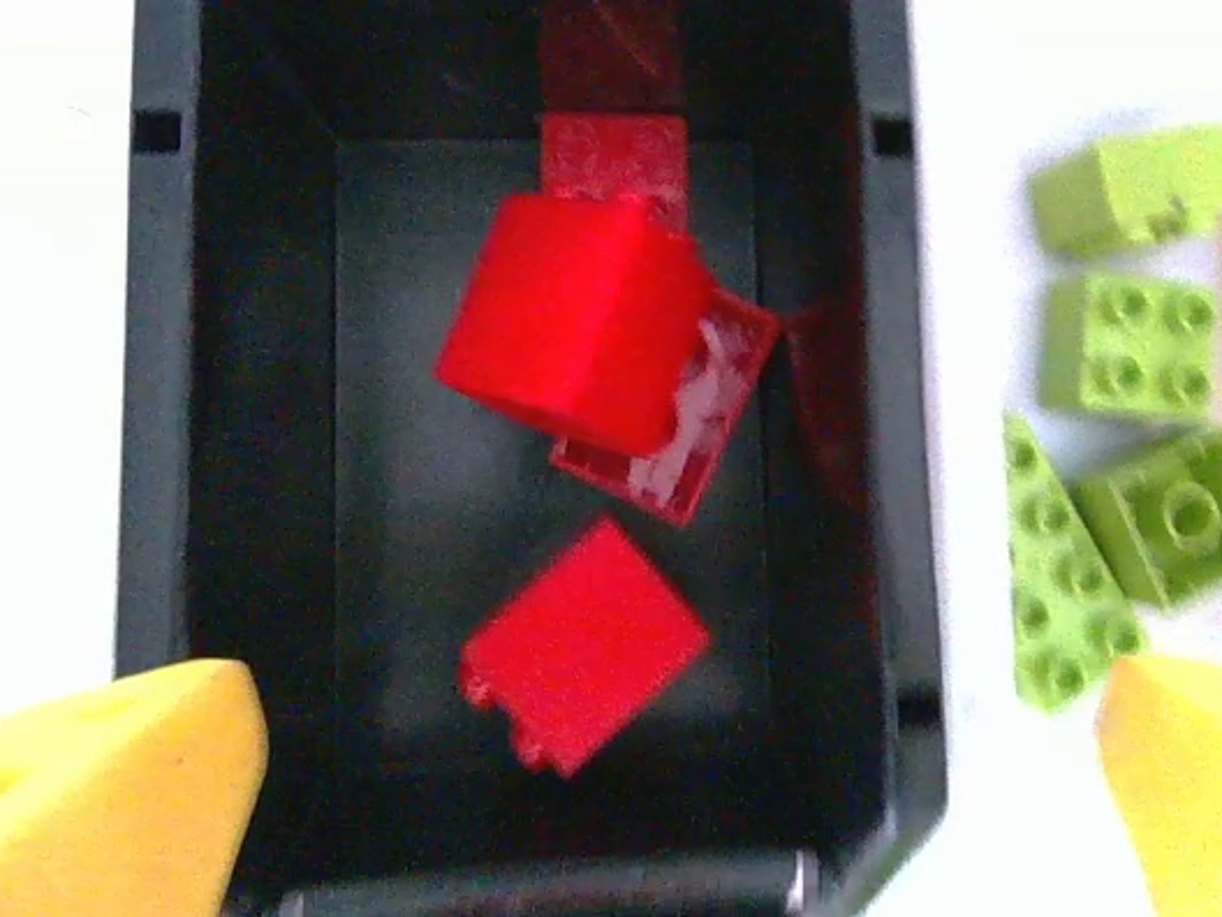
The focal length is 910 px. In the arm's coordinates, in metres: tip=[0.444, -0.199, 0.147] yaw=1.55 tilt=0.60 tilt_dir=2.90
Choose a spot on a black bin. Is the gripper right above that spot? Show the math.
Black bin: at (163, 385)
Going straight down, the gripper lands at: (609, 602)
Offset right in the image ≈ -0.068 m
Offset up in the image ≈ 0.038 m
Image right, in the arm's axes = (cos(yaw), sin(yaw)) = (cos(1.55), sin(1.55)) = (0.021, 1.000)
Image up, in the arm's axes = (-sin(yaw), cos(yaw)) = (-1.000, 0.021)
Move = offset right × image right + offset up × image up = -0.068 × (0.021, 1.000) + 0.038 × (-1.000, 0.021) = (-0.039, -0.067) m
Target = tip + move = (0.444, -0.199) + (-0.039, -0.067) = (0.405, -0.266) m
Distance to move = √((-0.039)² + (-0.067)²) = 0.078 m
Lined up (within 0.02 m)? 0.078 ≥ 0.02, so no
